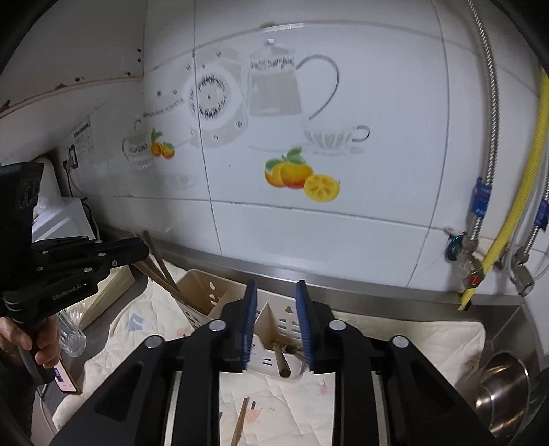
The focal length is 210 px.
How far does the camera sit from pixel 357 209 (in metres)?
0.256

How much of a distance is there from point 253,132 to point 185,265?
0.938 feet

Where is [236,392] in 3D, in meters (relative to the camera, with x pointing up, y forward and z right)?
(-0.250, 0.258, -0.059)

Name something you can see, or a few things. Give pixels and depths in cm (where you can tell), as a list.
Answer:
- wooden-handled utensil (282, 359)
- cream caddy (197, 288): 31.0 cm
- tiled wall (309, 223): 29.2 cm
- pale cloth (429, 340): 26.0 cm

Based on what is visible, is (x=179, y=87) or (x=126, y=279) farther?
(x=126, y=279)

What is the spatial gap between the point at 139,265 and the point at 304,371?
28.9cm

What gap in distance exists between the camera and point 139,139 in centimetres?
31.7

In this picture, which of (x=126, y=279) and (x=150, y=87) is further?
(x=126, y=279)

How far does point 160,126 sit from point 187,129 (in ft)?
0.211

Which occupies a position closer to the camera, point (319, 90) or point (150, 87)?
point (319, 90)

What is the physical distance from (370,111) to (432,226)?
169 millimetres

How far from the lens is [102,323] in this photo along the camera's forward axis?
1.165ft

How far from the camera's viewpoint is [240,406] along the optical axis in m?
0.236

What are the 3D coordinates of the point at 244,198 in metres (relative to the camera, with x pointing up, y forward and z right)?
(0.051, 0.308, -0.043)

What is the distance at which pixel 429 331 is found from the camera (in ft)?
0.856

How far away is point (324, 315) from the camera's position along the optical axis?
0.296 feet

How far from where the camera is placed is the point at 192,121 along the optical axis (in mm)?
268

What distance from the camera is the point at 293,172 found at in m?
0.262
